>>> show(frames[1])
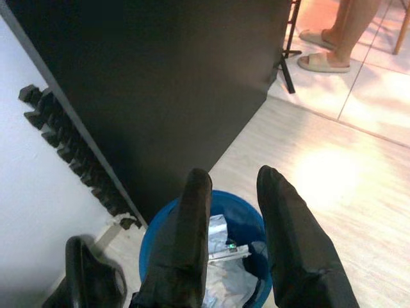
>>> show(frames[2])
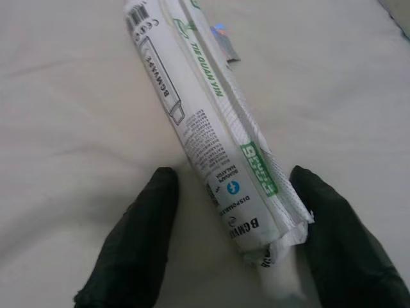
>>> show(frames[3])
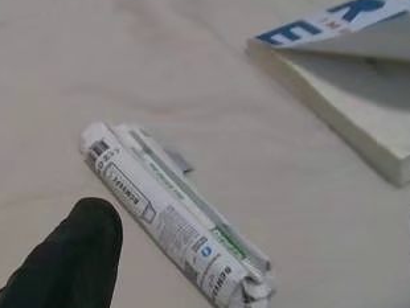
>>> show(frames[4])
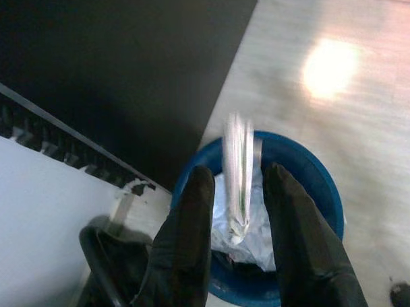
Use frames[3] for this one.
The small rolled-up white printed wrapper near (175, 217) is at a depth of 273 mm.
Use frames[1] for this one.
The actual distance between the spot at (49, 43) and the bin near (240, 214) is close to 516 mm.
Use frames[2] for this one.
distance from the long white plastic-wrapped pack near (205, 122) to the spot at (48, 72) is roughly 76 mm
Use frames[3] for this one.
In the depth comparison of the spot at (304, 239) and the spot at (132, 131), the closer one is the spot at (304, 239).
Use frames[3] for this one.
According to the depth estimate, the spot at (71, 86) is 360 mm from the camera.
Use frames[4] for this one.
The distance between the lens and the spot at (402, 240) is 643 mm.
